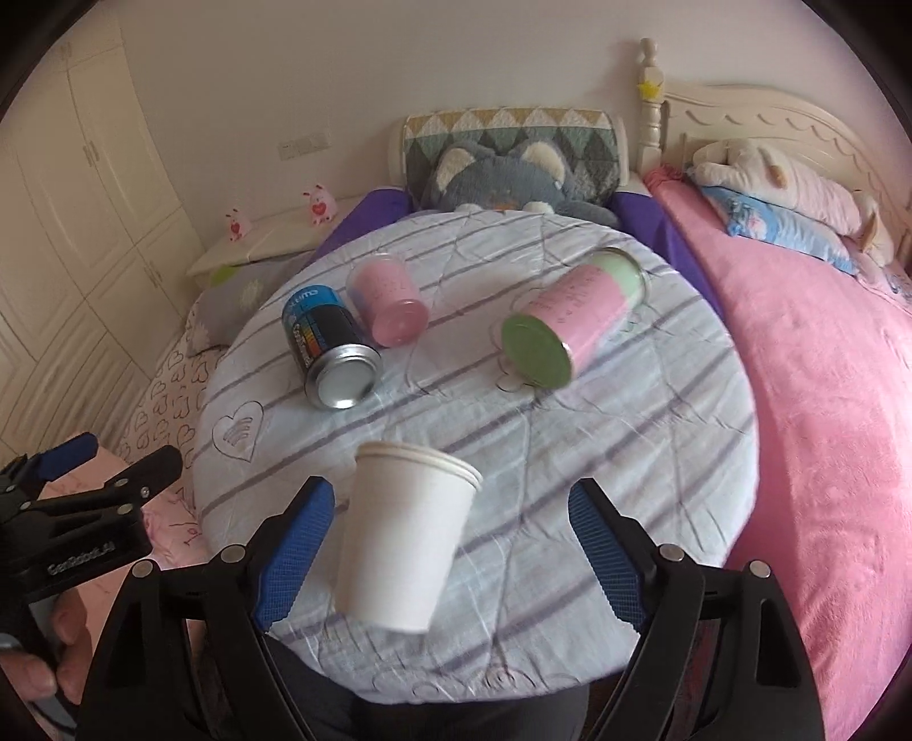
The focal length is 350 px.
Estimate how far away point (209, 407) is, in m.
0.31
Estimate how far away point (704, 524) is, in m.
0.17
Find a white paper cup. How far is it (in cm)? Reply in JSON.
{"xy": [413, 495], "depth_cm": 16.5}
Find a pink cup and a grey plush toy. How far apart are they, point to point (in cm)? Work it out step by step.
Pink cup: at (385, 294), depth ≈ 28.6 cm
Grey plush toy: at (533, 178), depth ≈ 79.5 cm
Gap across the image ≈ 55.7 cm
Depth gap = 79.5 − 28.6 = 50.9 cm
Total distance = √(gap across the image² + depth gap²) = √(55.7² + 50.9²) = 75.5 cm
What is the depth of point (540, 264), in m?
0.37
